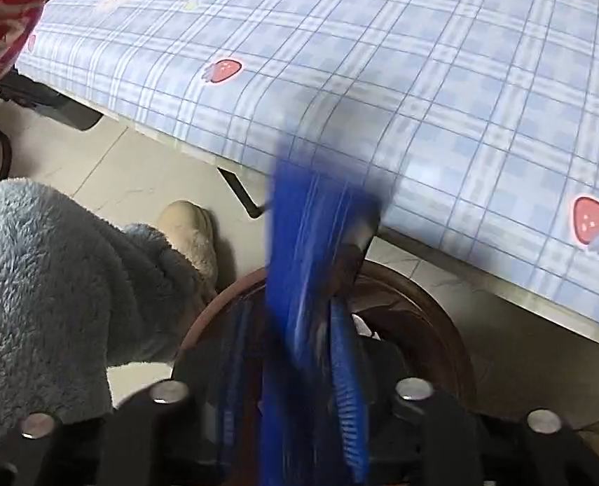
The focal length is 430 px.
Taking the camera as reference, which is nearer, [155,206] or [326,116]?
[326,116]

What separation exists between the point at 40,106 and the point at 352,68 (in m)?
1.19

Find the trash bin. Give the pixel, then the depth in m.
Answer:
(435,316), 0.336 m

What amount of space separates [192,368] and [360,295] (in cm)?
33.6

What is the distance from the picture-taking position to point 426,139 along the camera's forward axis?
222mm

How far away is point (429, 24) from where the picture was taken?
256mm

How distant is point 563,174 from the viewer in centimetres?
19.2

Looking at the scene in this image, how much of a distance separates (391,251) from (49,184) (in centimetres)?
92.8

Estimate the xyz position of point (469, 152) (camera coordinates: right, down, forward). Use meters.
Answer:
(0.090, -0.046, 0.212)

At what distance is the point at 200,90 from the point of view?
0.29m

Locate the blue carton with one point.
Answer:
[316,386]

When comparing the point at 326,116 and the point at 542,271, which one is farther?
the point at 326,116

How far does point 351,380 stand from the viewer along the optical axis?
0.09m

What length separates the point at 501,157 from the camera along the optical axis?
0.20 metres

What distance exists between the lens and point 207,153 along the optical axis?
29.1 cm

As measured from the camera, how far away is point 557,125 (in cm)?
20.3

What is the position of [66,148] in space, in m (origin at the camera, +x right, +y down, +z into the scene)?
(-0.668, -0.260, 1.091)

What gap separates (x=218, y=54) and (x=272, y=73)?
56 millimetres

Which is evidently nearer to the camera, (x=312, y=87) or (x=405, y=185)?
(x=405, y=185)
